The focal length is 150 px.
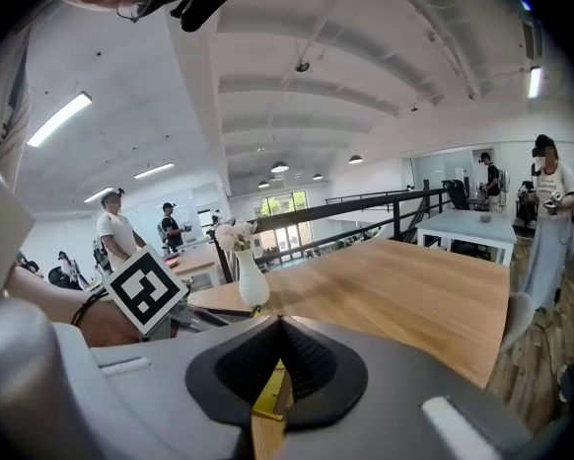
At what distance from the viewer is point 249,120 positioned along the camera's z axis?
140.19 inches

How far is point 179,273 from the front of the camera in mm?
957

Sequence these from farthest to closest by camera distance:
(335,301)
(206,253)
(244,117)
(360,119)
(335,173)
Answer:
(335,173) > (360,119) > (244,117) > (206,253) > (335,301)

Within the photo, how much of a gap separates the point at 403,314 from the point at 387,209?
639.4 cm

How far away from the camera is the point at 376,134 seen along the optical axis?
15.377 feet

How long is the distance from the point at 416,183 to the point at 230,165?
727.8 cm

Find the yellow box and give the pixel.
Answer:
(270, 391)

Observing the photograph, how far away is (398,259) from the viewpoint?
1.912ft

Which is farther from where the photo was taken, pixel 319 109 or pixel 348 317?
pixel 319 109

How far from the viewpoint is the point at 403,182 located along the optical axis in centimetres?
458.5

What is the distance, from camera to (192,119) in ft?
9.04

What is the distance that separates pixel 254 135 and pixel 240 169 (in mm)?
2026

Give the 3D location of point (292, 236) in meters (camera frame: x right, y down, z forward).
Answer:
(0.306, 0.359, 8.301)

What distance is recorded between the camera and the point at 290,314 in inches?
16.24

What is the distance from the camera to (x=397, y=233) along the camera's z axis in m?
1.27

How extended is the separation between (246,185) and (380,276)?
670.3 cm

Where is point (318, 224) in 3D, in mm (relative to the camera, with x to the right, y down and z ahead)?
(1782, -316, 8446)

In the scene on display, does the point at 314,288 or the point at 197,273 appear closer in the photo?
the point at 314,288
